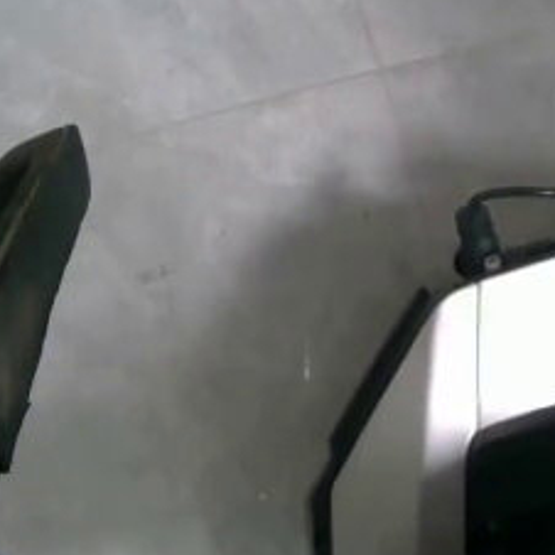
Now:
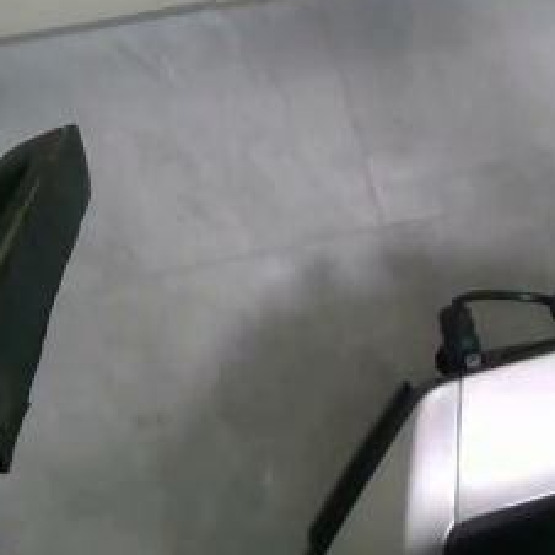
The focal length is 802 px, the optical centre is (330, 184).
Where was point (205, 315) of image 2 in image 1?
[203, 169]
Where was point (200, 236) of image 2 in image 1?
[193, 90]
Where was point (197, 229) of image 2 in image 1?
[190, 82]
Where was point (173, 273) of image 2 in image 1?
[168, 128]
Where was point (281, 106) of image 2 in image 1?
out of view
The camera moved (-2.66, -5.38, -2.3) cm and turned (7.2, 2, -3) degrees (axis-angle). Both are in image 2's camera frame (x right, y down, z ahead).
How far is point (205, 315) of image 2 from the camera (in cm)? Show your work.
Same point in image 1: (203, 169)
Lens distortion: small
With the camera's turn undone = (203, 169) rotated by (-7.2, -2, 3) degrees = (172, 263)
Parallax in y = 263 − 315 = -52 px
Pixels from centre = 263 − 184 = 79 px
Depth = (focal length × move down − pixels from centre × move ahead) ÷ parallax = (802 × (-5.38) − 79 × (-2.3)) ÷ (-52) = (-4314.76 − (-181.7)) ÷ (-52) = -4133.06 ÷ (-52) = 79.5 cm
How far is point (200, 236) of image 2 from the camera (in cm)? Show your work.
Same point in image 1: (193, 90)
Lens distortion: small
With the camera's turn undone = (193, 90) rotated by (-7.2, -2, 3) degrees = (168, 183)
Parallax in y = 183 − 236 = -53 px
Pixels from centre = 183 − 184 = -1 px
Depth = (focal length × move down − pixels from centre × move ahead) ÷ parallax = (802 × (-5.38) − (-1) × (-2.3)) ÷ (-53) = (-4314.76 − 2.3) ÷ (-53) = -4317.06 ÷ (-53) = 81.5 cm
